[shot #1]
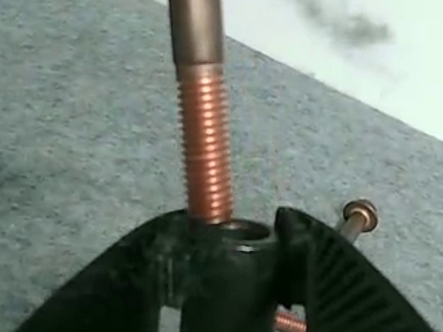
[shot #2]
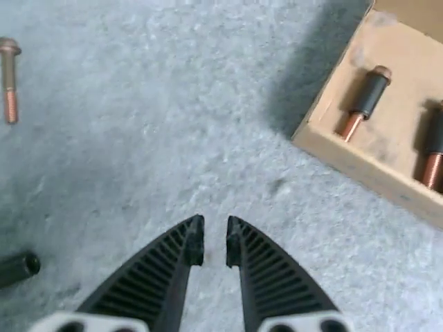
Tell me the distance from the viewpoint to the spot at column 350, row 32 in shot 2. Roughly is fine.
28 cm
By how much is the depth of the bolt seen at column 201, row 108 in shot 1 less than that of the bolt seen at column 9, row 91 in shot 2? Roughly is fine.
14 cm
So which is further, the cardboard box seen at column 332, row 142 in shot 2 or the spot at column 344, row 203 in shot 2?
the spot at column 344, row 203 in shot 2
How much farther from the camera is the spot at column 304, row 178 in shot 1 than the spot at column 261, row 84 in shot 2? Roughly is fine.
12 cm
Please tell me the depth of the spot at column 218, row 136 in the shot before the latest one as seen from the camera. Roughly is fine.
12 cm
